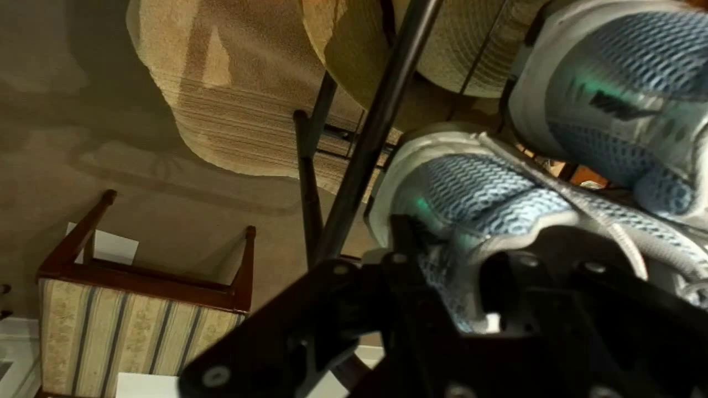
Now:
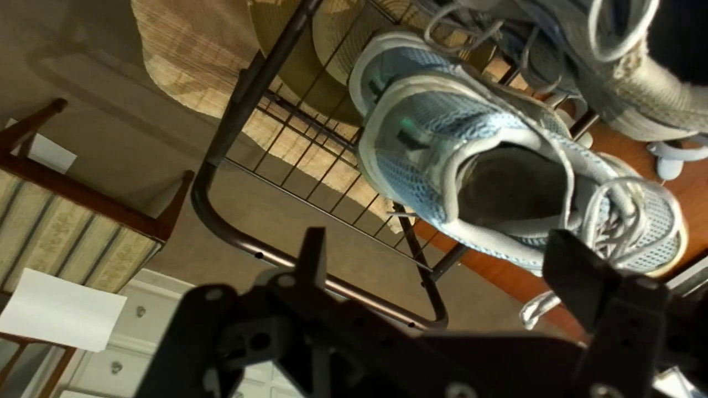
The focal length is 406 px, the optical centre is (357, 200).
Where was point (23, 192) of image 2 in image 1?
[96, 300]
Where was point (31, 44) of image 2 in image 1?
[68, 145]
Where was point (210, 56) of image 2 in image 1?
[253, 106]
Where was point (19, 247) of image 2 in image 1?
[107, 354]
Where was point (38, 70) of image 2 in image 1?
[81, 168]
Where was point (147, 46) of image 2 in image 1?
[181, 117]
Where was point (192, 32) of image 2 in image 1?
[226, 85]
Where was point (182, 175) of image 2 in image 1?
[244, 232]
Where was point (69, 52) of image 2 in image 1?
[105, 142]
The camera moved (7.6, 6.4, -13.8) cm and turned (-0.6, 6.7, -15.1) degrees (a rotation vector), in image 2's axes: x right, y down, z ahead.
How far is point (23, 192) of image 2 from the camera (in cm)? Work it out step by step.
Same point in image 1: (96, 300)
Lens distortion: small
With the camera's turn undone = (96, 300) rotated by (0.6, -6.7, 15.1) degrees = (5, 220)
Disparity in y = 220 - 192 = 28 px
Pixels from centre = 220 - 200 = 20 px
Depth = (focal length · move down - pixels from centre · move ahead) / disparity = (406 · 6.4 - 20 · (-13.8)) / 28 = (2598.4 - (-276)) / 28 = 2874.4 / 28 = 102.7 cm
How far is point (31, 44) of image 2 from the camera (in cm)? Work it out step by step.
Same point in image 1: (68, 145)
Lens distortion: small
With the camera's turn undone = (68, 145) rotated by (0.6, -6.7, 15.1) degrees = (18, 48)
Disparity in x = 18 - 31 = -13 px
Pixels from centre = 18 - 357 = -339 px
Depth = (focal length · move right - pixels from centre · move ahead) / disparity = (406 · 7.6 - (-339) · (-13.8)) / (-13) = (3085.6 - 4678.2) / (-13) = -1592.6 / (-13) = 122.5 cm
